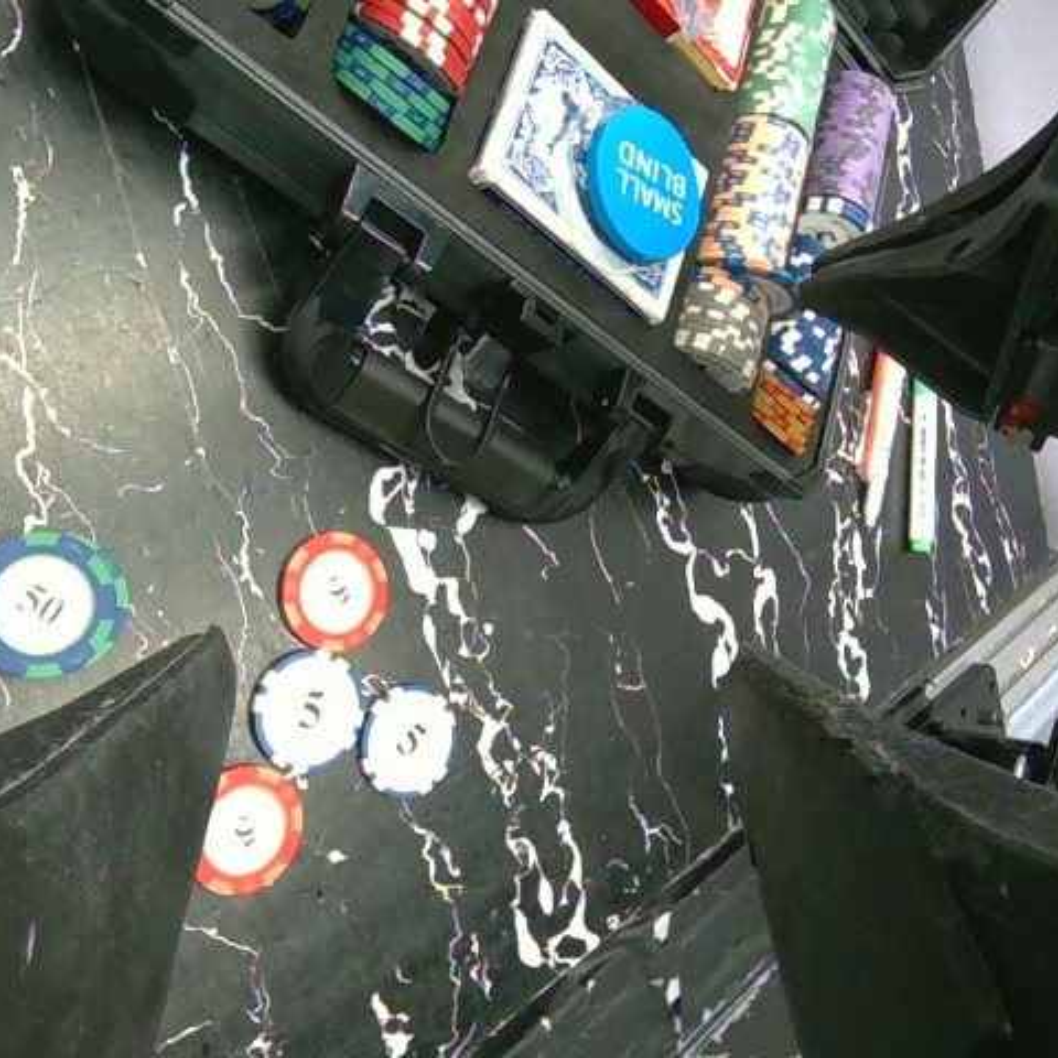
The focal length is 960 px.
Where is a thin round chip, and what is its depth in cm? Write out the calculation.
Position in the image: (45, 585)
Opposite edges: (44, 532), (44, 677)
Apparent size = 677 - 532 = 145 px
Physical size: about 3.9 cm
Depth = focal length * physical size / apparent size = 960 * 3.9 / 145 = 25.8 cm
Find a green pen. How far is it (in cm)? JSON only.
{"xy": [920, 534], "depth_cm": 56.0}
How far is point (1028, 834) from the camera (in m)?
0.072
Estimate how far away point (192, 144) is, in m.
0.294
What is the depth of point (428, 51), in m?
0.271
